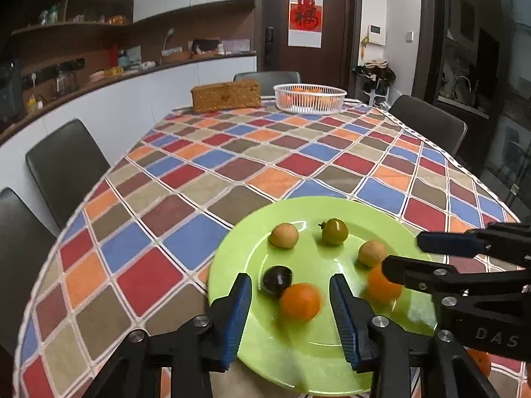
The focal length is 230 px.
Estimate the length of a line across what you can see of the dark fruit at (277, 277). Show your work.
True size ≈ 2.9 cm
Endpoints: (265, 292), (287, 267)
Size in the image = sqrt((287 - 265)^2 + (292 - 267)^2) = 33 px
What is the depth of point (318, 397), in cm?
12.8
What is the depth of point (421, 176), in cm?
38.3
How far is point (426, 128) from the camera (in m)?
0.592
